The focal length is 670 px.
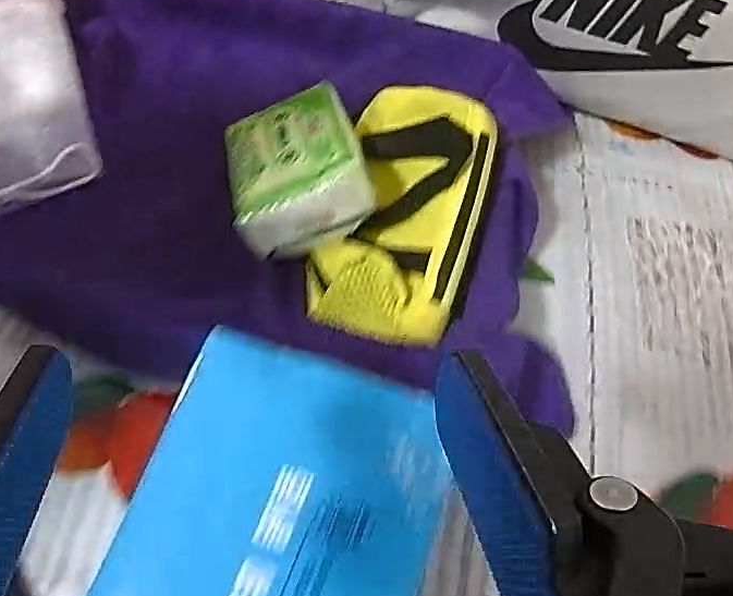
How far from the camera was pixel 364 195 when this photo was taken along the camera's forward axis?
0.851 feet

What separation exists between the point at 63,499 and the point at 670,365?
0.260 meters

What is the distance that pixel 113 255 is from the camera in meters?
0.280

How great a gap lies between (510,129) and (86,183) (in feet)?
0.665

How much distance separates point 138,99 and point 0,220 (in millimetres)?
102

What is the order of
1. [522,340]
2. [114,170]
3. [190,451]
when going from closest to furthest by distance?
[190,451], [522,340], [114,170]

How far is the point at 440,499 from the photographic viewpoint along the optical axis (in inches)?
7.52

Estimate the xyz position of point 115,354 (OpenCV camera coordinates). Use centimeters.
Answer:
(-9.8, 2.4, 25.2)

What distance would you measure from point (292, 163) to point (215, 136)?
8.1 cm

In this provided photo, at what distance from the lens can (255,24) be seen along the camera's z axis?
34.9cm

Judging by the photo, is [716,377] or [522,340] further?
[716,377]

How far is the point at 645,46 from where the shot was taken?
308mm

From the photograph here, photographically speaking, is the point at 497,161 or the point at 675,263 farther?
the point at 675,263

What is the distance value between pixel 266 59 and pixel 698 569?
33.6 centimetres

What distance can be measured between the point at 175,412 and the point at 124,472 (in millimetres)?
63

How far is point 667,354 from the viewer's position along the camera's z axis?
0.942 feet

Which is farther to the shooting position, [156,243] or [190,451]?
[156,243]

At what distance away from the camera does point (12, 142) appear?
0.283 m

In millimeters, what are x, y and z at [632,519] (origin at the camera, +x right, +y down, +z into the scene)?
(35, 30, 80)

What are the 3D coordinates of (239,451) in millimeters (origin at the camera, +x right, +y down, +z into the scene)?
(-36, 45, 190)

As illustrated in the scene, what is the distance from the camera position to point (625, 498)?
0.274ft

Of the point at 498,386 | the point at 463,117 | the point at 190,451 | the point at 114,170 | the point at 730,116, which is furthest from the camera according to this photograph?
the point at 730,116

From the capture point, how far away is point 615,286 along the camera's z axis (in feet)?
0.997
